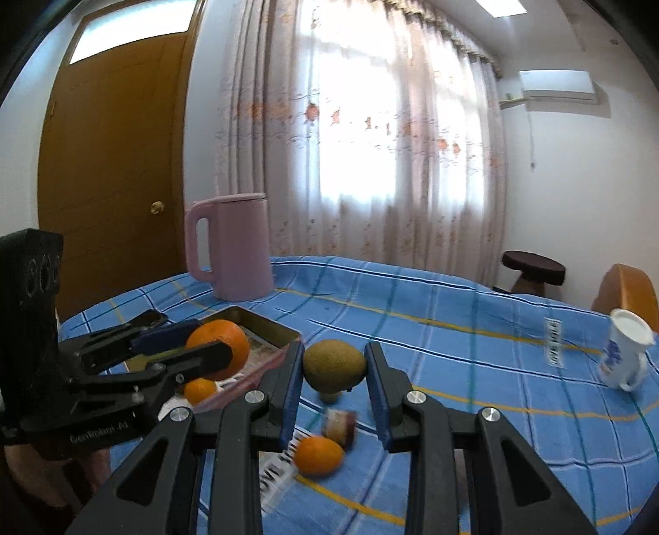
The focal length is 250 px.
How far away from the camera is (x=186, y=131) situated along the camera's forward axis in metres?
0.863

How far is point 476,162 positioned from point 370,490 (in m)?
2.257

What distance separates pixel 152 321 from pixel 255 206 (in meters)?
0.302

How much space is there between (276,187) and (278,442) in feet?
3.742

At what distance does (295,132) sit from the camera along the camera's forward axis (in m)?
1.031

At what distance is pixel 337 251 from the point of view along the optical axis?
1.345 m

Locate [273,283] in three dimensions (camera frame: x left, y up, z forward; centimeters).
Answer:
(13.3, 0.0, 56.2)

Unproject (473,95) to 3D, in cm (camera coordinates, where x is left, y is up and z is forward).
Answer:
(-120.8, 159.9, 144.8)

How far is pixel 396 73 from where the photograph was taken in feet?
3.622

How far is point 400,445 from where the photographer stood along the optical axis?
2.55 inches

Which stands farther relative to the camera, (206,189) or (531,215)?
(531,215)

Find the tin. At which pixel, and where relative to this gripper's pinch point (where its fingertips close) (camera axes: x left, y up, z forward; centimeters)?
[264,329], offset (9.9, -3.1, 22.4)

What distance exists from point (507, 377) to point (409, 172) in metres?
1.327

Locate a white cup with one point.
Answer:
(624, 354)

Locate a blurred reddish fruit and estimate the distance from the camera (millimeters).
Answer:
(340, 426), 190 millimeters

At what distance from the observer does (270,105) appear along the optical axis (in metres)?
0.925

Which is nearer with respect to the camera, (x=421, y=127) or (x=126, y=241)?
(x=126, y=241)

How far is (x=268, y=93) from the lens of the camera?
0.899 meters

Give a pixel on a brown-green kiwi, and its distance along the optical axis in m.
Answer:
[335, 364], 0.102 m

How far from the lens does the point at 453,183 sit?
1627mm

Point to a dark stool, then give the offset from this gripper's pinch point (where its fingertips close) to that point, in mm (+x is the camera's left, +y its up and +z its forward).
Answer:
[533, 268], offset (-1526, 151, 1332)

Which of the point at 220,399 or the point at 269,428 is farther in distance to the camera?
the point at 220,399
